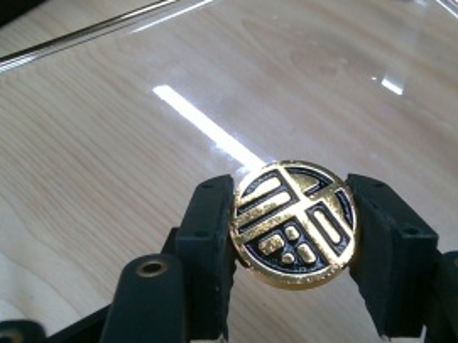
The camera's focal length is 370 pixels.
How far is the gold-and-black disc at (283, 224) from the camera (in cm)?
8.0
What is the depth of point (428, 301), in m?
0.07
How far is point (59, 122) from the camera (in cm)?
19.1
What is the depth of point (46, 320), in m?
0.15
